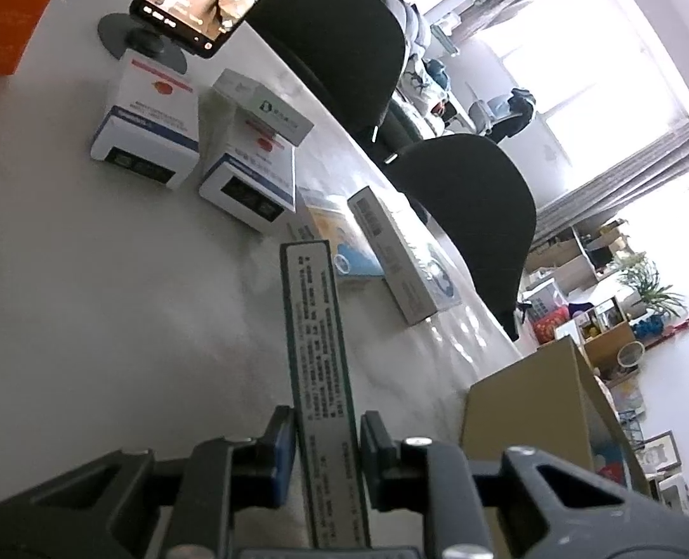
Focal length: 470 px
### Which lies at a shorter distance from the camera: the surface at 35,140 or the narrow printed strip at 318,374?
The narrow printed strip at 318,374.

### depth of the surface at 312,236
Approximately 31.1cm.

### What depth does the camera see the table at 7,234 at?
Approximately 15.6cm.

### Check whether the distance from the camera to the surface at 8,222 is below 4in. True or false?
False.

